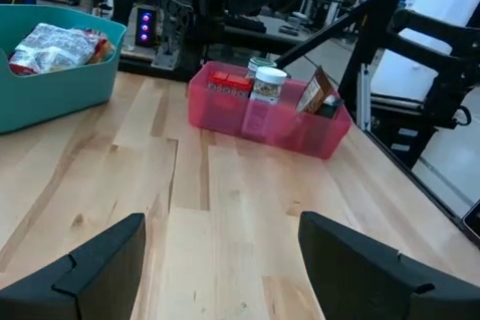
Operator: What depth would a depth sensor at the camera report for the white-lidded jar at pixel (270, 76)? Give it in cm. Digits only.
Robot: 47
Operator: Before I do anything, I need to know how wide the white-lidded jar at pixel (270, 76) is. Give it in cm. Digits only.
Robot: 4
